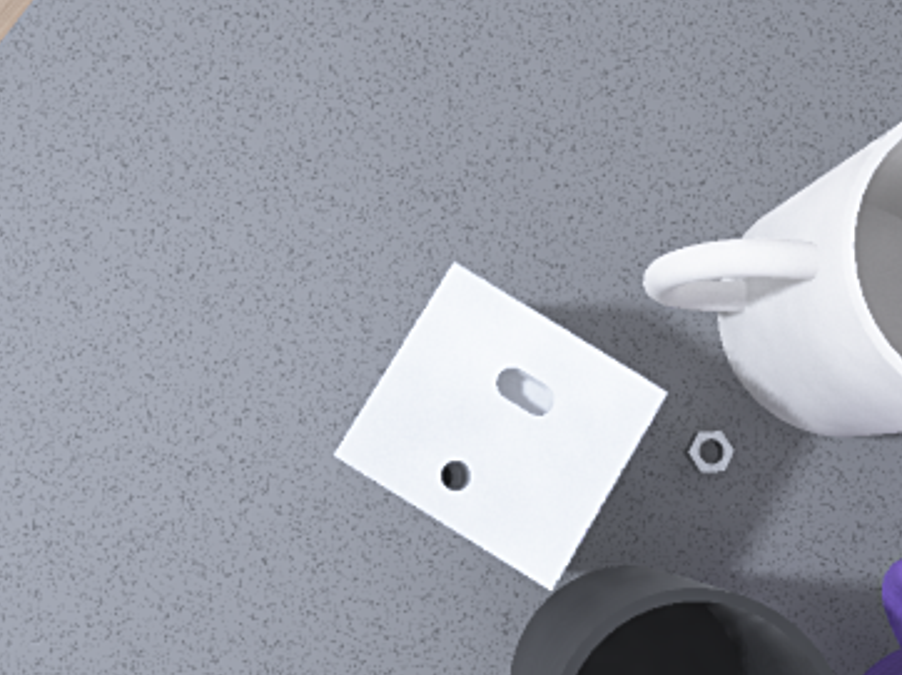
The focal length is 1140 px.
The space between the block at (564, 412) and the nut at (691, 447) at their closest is 1.1 inches.
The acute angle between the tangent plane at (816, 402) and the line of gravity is 0°.
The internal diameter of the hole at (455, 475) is 0.3 inches.
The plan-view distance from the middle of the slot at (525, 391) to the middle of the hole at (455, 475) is 1.1 inches.
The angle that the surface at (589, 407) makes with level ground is 0°.
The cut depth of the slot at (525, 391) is 0.4 inches.
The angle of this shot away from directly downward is 8°.
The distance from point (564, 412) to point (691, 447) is 3.4 inches.
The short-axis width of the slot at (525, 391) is 0.3 inches.
